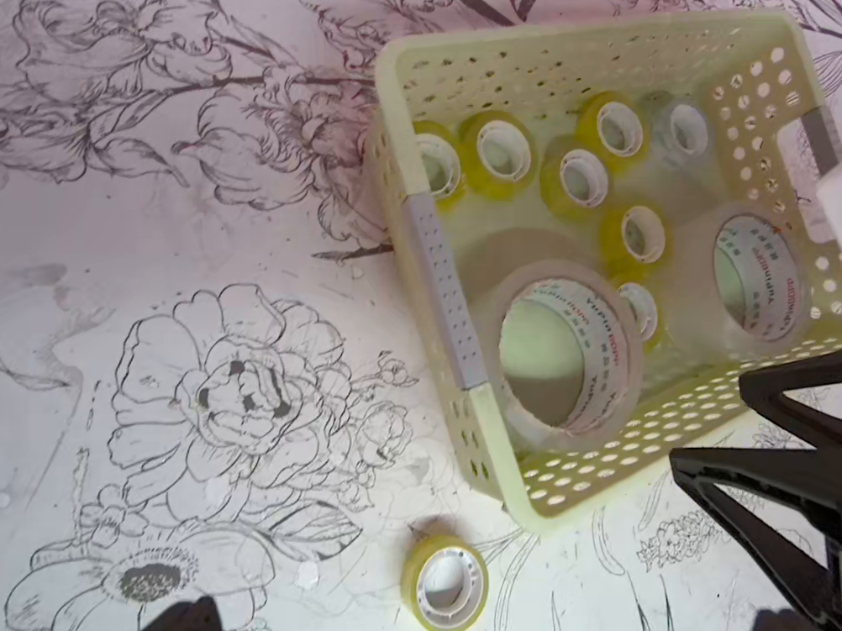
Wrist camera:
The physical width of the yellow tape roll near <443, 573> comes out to 47 mm.
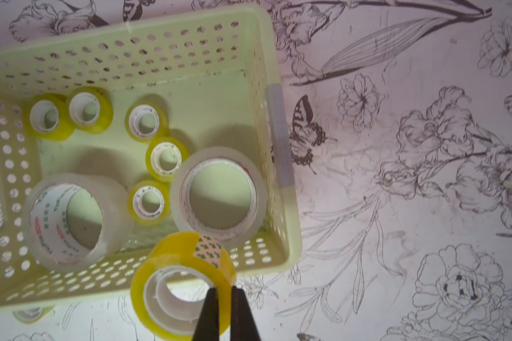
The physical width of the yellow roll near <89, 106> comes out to 47 mm.
